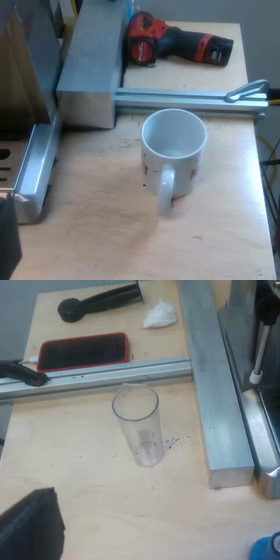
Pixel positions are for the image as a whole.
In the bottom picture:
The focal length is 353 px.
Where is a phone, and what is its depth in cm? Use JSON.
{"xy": [84, 351], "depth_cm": 59.2}
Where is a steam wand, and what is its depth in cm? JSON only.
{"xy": [260, 344], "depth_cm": 38.8}
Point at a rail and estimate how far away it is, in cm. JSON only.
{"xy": [93, 378], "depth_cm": 53.8}
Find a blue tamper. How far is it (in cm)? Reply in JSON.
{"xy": [274, 548], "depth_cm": 33.3}
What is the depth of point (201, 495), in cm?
44.1
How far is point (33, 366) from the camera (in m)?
0.602
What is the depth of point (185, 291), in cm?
60.1
